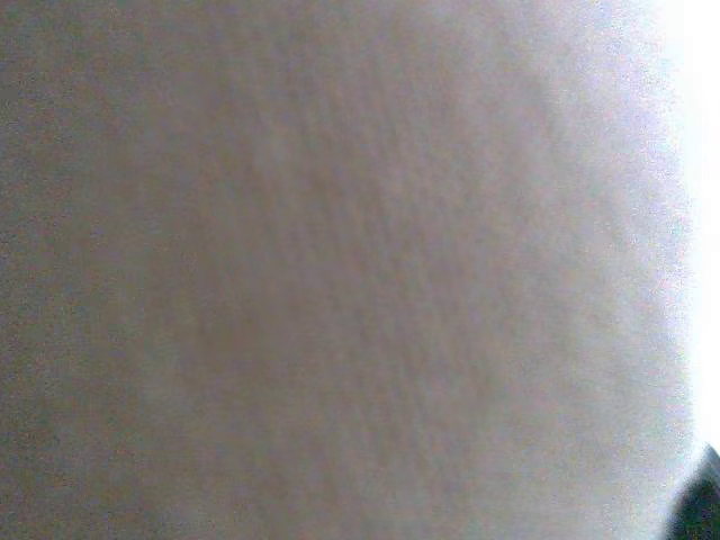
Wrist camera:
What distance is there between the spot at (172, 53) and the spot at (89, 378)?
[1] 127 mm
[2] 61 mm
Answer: [2]
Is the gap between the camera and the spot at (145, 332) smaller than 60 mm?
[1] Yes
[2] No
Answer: [2]
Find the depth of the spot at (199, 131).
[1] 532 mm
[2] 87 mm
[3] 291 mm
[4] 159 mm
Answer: [2]
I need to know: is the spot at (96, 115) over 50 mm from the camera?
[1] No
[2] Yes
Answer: [2]
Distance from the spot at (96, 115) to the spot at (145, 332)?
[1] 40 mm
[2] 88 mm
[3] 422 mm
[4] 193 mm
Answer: [1]
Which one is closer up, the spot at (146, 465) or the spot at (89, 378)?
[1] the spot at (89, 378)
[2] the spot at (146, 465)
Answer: [2]
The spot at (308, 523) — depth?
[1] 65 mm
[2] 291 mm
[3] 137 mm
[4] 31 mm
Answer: [1]
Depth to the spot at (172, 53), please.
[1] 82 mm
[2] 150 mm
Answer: [1]
